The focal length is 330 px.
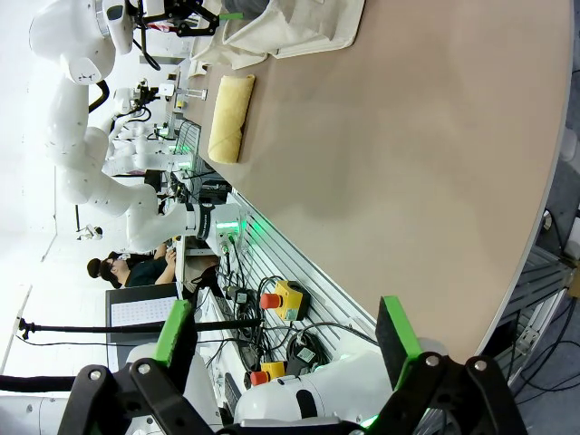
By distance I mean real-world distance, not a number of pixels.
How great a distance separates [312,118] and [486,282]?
35.7cm

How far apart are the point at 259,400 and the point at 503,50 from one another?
1.700 feet

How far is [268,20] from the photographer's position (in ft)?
1.218

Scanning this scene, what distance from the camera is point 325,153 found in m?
0.462

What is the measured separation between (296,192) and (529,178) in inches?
14.57

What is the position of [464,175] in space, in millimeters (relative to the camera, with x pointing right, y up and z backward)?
(156, 44, -264)

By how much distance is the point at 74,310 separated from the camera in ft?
11.244

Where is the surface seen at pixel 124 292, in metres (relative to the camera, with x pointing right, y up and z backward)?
(-0.776, -0.319, -1.380)

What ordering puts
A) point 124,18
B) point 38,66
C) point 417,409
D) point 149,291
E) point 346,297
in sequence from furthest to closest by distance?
point 38,66 > point 149,291 > point 346,297 > point 124,18 > point 417,409

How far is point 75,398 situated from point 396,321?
11.3 cm

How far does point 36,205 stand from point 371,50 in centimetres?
597.4

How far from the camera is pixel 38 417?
1.334 metres

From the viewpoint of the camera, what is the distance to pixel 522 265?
0.710 ft

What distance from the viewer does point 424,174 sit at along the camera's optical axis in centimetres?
30.6

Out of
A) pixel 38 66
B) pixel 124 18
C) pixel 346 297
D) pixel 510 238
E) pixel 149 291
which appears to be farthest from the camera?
pixel 38 66

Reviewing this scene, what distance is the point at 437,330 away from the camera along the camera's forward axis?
11.17 inches

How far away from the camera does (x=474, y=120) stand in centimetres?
25.2

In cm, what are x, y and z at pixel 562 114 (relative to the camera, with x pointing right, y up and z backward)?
(20.7, 8.3, -17.7)

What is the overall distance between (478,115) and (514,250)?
0.399 feet

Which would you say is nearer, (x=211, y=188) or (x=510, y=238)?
(x=510, y=238)

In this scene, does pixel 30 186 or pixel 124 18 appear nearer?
pixel 124 18

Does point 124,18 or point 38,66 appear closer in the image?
point 124,18

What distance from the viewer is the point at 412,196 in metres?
0.320
